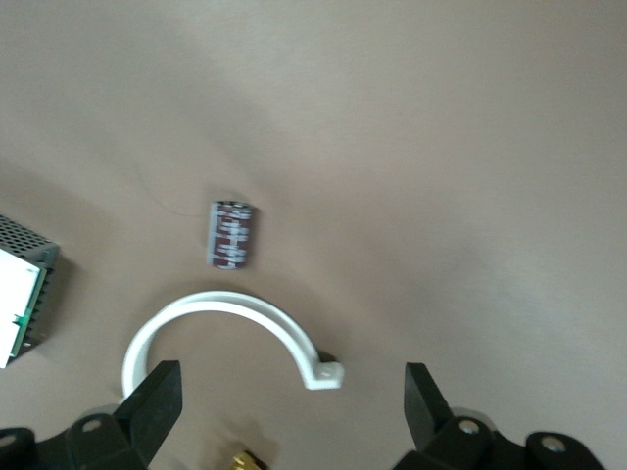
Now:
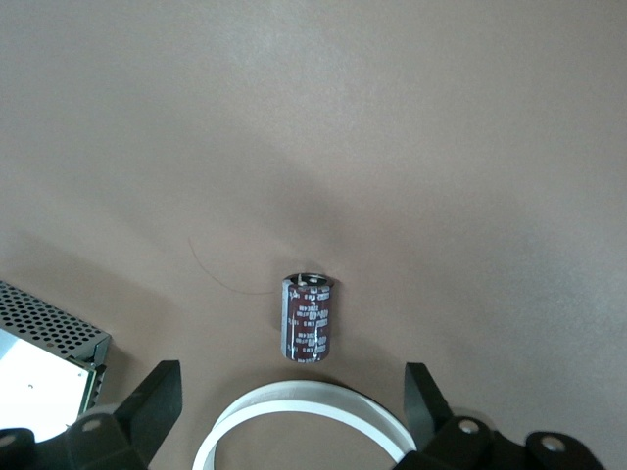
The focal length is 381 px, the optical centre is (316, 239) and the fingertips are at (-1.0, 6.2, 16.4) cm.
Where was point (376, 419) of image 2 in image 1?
[281, 322]
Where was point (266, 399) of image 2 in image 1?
[194, 301]
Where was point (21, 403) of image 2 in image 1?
out of view
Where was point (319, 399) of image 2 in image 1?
[236, 303]
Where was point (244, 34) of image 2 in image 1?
out of view
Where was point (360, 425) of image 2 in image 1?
[266, 323]
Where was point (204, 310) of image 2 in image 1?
[144, 226]
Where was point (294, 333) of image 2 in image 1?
[217, 244]
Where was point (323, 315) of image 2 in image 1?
[244, 232]
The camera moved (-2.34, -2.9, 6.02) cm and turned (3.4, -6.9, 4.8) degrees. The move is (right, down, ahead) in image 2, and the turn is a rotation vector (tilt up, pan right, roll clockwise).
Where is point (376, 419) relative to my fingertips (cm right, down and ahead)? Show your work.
Match in image 1: (281, 322)
Lens distortion: small
Without the rotation = (281, 322) rotated by (-3.4, 6.9, -4.8) degrees = (335, 347)
Parallax in y = 347 − 419 = -72 px
Pixels from centre = 347 − 239 = 108 px
Depth = (focal length × move down − pixels from centre × move ahead) ÷ parallax = (381 × (-2.9) − 108 × 6.02) ÷ (-72) = (-1104.9 − 650.16) ÷ (-72) = -1755.06 ÷ (-72) = 24.4 cm
Right of the camera = (x − centre x) × depth ÷ focal length = (376 − 316) × 24.4 ÷ 381 = 3.8 cm
Down from the camera = (y − centre y) × depth ÷ focal length = (419 − 239) × 24.4 ÷ 381 = 11.5 cm
From the fingertips = (right, down, depth) − fingertips = (3.8, 11.5, 24.4) − (-1.0, 6.2, 16.4) = (4.8, 5.3, 8.0) cm
Between the fingers? no
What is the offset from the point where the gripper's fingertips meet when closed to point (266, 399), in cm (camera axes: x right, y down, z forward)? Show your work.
Match in image 1: (194, 301)
Lens distortion: small
Without the rotation = (194, 301) rotated by (-3.4, 6.9, -4.8) degrees = (248, 330)
Parallax in y = 330 − 399 = -69 px
Pixels from centre = 330 − 239 = 91 px
Depth = (focal length × move down − pixels from centre × move ahead) ÷ parallax = (381 × (-2.9) − 91 × 6.02) ÷ (-69) = (-1104.9 − 547.82) ÷ (-69) = -1652.72 ÷ (-69) = 24.0 cm
Right of the camera ≈ -3.1 cm
Down from the camera ≈ 10.2 cm
From the fingertips = (right, down, depth) − fingertips = (-3.1, 10.2, 24.0) − (-1.0, 6.2, 16.4) = (-2.1, 4.0, 7.6) cm
Between the fingers? no
